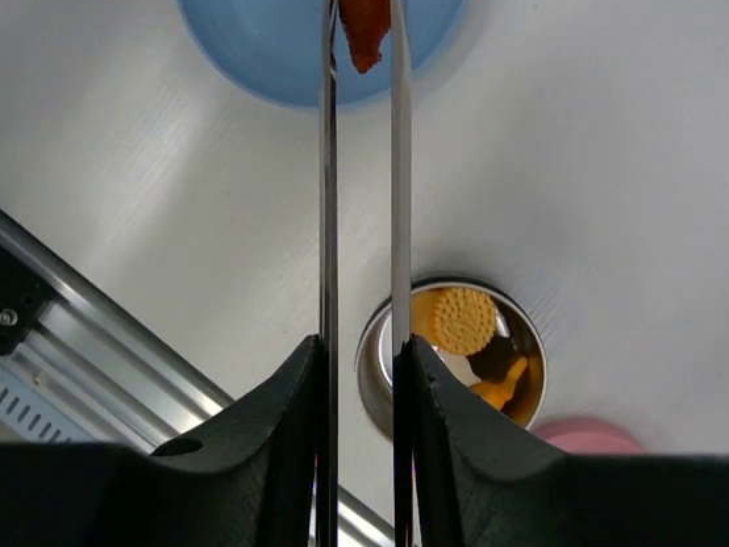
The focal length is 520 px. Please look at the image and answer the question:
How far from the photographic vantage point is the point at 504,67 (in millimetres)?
349

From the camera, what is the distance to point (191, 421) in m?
0.409

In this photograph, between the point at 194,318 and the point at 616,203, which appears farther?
the point at 194,318

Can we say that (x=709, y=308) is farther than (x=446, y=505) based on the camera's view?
Yes

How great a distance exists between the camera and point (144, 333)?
1.331ft

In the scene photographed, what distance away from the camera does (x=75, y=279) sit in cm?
40.5

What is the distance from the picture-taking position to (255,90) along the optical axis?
1.130 ft

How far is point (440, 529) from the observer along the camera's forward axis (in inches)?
2.87

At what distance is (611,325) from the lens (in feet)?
1.198

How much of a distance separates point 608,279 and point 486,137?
133 millimetres

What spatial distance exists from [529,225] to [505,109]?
82mm

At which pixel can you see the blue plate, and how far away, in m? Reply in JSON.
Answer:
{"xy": [253, 30], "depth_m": 0.359}

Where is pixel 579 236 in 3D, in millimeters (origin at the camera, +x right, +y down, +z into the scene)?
(152, -26, 359)

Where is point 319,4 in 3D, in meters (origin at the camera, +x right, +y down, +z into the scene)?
(-0.031, -0.185, 0.353)

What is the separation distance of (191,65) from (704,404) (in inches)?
17.56

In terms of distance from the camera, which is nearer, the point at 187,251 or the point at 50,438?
the point at 187,251

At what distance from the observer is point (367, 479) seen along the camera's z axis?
40.2 cm
